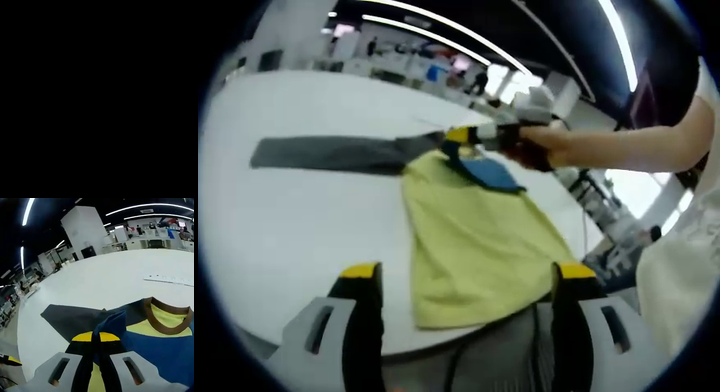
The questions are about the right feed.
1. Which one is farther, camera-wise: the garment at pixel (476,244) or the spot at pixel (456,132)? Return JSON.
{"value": "spot at pixel (456,132)"}
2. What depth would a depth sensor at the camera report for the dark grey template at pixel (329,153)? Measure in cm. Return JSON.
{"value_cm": 22.2}
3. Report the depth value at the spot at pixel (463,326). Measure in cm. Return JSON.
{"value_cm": 14.0}
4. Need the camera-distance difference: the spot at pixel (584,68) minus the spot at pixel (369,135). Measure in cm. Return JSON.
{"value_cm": 221.7}
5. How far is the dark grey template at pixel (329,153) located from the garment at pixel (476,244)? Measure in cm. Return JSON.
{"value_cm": 28.2}
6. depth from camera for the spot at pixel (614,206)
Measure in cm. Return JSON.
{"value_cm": 61.7}
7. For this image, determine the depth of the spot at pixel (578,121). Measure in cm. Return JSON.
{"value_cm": 399.3}
